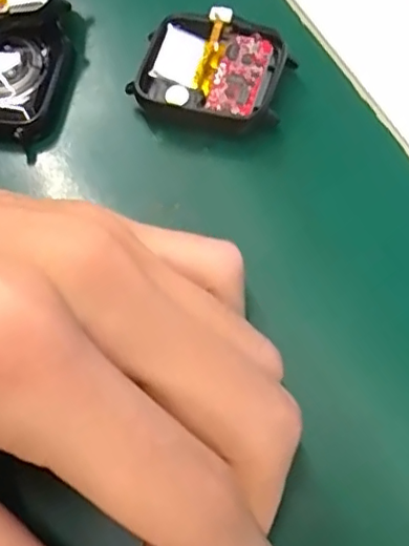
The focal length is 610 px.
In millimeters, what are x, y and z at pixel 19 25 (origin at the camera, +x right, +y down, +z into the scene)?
(-60, -80, 202)

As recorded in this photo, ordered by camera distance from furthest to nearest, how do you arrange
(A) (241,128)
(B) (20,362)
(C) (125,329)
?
(A) (241,128)
(C) (125,329)
(B) (20,362)

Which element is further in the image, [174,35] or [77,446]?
[174,35]

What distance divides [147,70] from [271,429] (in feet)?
0.410

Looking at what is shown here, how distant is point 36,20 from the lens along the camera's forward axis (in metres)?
0.202

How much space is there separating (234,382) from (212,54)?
0.402 ft

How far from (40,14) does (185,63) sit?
5.0cm

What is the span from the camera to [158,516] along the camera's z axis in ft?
0.338

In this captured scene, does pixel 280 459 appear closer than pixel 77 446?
No

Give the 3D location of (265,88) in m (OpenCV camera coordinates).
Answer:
(0.019, -0.057, 0.194)

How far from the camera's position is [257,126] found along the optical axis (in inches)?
7.59

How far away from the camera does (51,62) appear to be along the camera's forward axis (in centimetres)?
20.4

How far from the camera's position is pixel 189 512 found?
0.104 meters

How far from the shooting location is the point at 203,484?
4.11 inches

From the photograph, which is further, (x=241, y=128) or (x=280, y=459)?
(x=241, y=128)

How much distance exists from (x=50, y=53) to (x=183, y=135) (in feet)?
0.178

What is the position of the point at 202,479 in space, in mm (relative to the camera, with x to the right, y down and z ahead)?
(0, 36, 104)

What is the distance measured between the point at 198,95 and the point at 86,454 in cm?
13.0

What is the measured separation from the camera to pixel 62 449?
3.80 inches

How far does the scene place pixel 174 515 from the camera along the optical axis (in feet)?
0.339

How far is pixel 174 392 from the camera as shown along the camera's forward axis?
0.117 metres

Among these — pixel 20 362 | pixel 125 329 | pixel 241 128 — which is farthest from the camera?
pixel 241 128
